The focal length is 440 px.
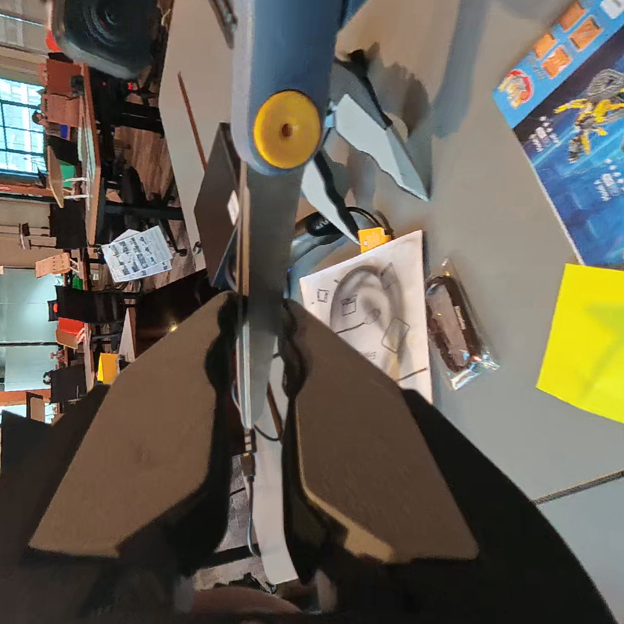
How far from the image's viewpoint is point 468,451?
83 millimetres

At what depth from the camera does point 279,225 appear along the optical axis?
11.8 cm

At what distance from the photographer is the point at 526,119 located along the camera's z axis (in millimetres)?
301

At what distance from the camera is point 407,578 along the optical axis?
61 millimetres

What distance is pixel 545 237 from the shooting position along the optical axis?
0.293 m

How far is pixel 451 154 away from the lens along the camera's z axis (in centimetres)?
35.6

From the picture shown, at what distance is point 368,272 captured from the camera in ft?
1.358

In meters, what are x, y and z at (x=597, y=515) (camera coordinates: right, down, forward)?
(0.203, 0.149, 0.338)

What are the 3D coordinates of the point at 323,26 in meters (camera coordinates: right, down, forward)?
(0.001, -0.054, 0.089)

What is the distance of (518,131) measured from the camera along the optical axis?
0.306 m

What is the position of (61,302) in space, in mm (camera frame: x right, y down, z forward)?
(-2430, -87, 3992)

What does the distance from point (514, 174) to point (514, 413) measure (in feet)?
0.510

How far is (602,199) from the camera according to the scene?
264 mm
